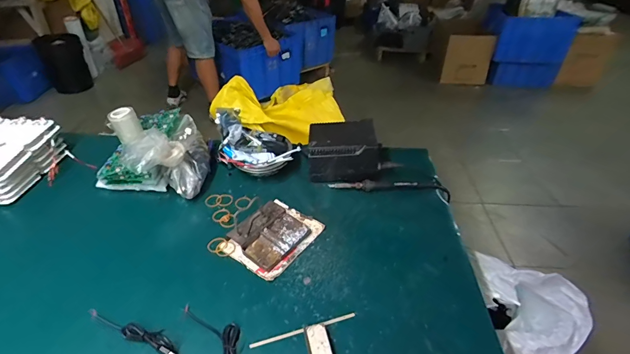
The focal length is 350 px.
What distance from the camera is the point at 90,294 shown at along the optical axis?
1.683 feet

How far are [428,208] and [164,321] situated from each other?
19.66 inches

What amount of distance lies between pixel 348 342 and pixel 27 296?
470 millimetres

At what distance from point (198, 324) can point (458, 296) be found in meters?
0.385

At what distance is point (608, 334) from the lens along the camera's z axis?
4.785ft

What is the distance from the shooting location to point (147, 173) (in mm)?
678

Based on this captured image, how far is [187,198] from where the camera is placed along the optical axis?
682 millimetres

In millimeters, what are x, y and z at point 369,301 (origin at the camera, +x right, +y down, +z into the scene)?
(81, 187, 515)

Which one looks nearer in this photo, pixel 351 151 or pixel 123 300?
pixel 123 300

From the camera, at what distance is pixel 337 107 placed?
124.4cm

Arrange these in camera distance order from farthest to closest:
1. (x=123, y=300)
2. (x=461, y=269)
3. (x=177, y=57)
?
(x=177, y=57)
(x=461, y=269)
(x=123, y=300)

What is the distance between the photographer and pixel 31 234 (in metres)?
0.613

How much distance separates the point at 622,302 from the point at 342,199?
1577 mm

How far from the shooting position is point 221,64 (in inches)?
100.04

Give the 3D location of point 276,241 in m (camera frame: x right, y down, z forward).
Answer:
(-0.066, 0.111, 0.598)

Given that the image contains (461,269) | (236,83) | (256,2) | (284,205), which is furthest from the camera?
(256,2)

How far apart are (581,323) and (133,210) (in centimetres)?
93.9

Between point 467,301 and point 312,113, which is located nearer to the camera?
point 467,301

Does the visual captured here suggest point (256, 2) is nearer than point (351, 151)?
No

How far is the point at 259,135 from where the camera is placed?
77.5 centimetres

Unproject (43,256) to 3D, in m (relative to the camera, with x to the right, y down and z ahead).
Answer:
(-0.443, 0.129, 0.564)

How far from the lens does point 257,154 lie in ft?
2.473

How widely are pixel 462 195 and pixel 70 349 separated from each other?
1785mm
